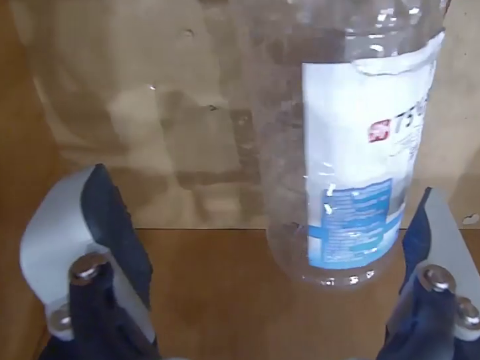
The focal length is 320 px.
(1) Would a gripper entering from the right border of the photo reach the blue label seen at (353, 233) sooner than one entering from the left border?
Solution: Yes
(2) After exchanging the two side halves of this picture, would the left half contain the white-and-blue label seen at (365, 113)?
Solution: Yes
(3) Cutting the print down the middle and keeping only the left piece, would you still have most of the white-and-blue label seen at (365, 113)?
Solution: No
